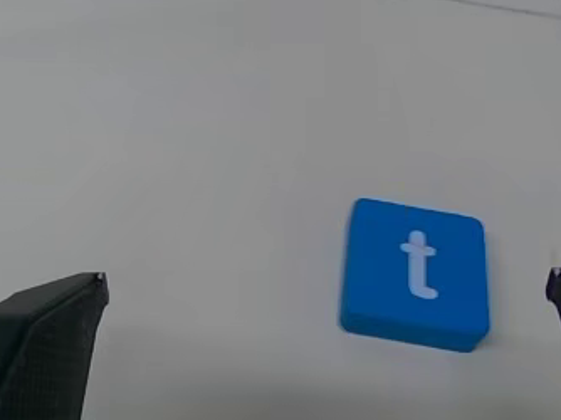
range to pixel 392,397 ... 14.2 centimeters
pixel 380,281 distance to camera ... 14.3 centimeters
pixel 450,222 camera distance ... 15.5 centimeters
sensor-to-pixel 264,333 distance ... 14.7 centimeters
